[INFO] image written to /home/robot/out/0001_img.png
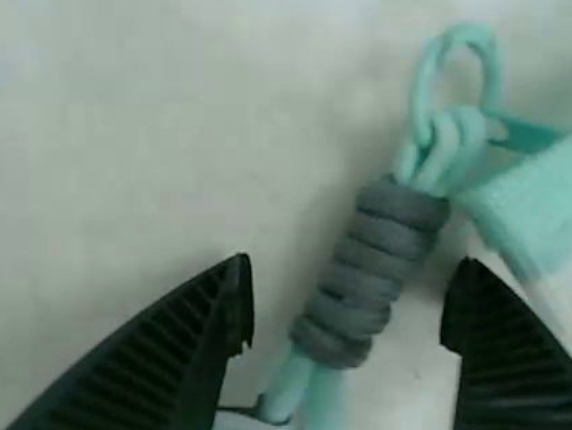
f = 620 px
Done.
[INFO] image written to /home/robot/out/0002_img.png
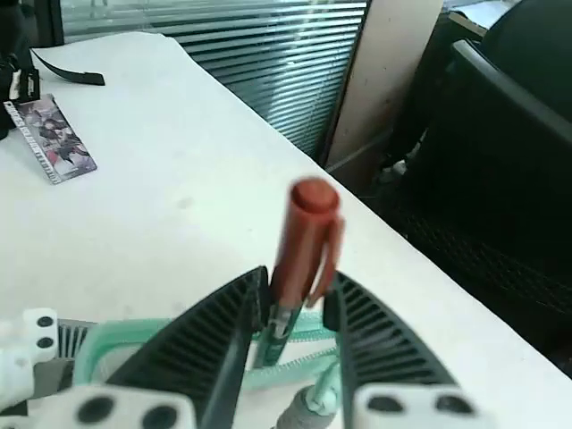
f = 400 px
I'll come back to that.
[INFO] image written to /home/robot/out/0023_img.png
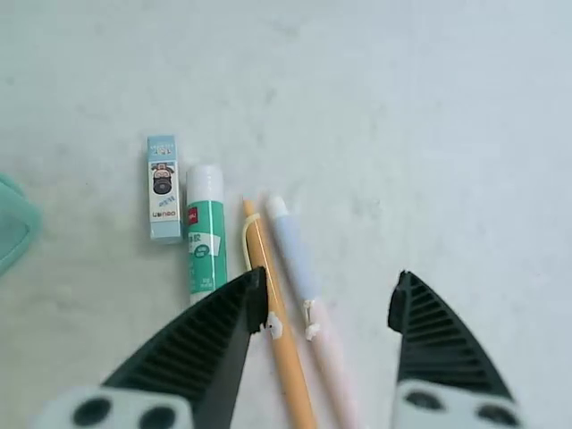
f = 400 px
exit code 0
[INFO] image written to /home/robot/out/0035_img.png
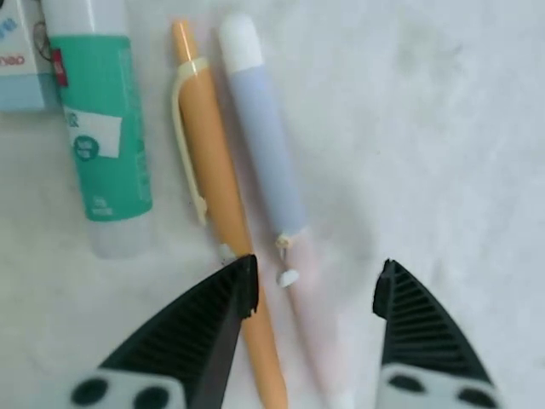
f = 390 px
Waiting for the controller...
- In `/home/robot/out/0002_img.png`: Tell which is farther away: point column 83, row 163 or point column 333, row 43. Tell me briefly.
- Point column 333, row 43 is more distant.
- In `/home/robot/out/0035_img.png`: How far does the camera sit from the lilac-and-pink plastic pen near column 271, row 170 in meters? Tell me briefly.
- The lilac-and-pink plastic pen near column 271, row 170 sits about 0.129 meters away.
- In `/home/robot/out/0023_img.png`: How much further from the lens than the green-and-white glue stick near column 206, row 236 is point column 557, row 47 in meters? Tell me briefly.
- Point column 557, row 47 is 0.083 meters farther back.
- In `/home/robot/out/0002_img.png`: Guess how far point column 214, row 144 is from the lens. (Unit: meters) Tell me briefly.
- 0.561 meters from the camera.
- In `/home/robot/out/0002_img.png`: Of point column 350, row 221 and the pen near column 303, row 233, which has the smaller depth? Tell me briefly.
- I'd say the pen near column 303, row 233.
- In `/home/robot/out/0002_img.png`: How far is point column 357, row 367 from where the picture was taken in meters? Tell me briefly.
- It's about 0.087 meters away.
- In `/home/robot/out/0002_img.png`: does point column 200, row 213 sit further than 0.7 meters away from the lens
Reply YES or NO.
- NO
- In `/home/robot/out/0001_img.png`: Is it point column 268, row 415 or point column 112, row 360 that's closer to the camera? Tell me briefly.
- The nearer one is point column 112, row 360.
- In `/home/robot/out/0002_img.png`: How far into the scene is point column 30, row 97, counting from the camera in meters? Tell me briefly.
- 0.377 meters from the camera.
